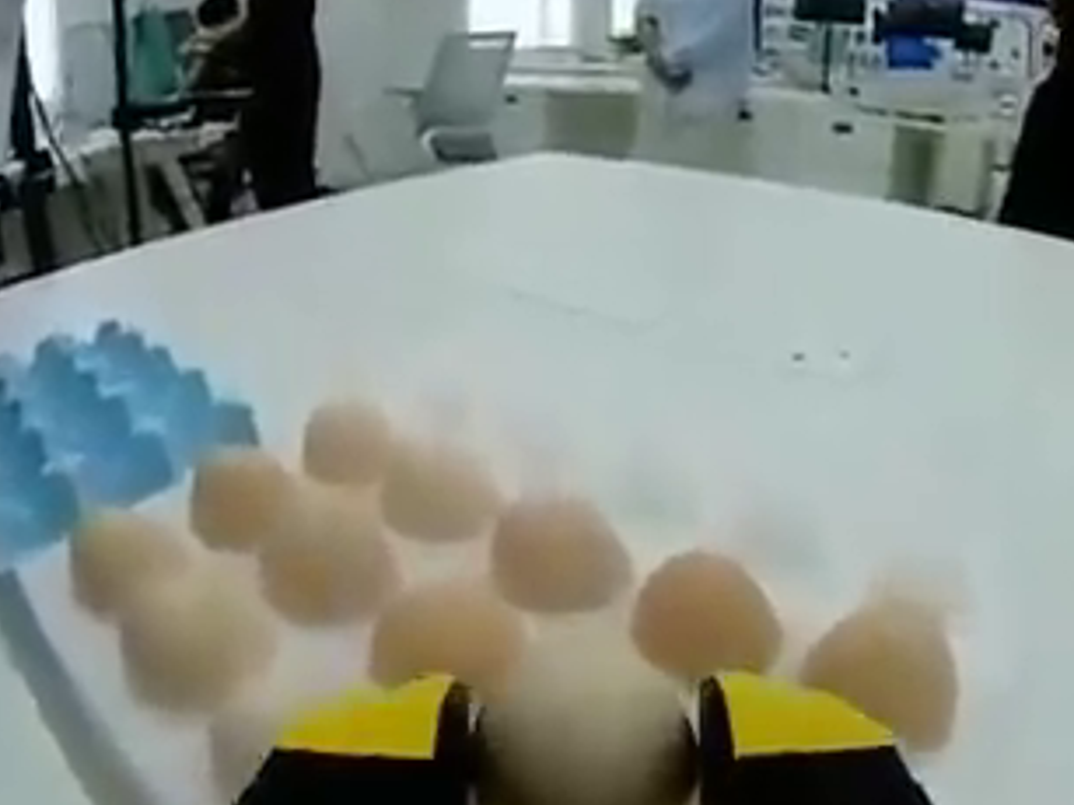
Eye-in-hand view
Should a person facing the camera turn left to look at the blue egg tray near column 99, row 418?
No
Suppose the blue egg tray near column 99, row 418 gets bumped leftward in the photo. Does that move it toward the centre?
No
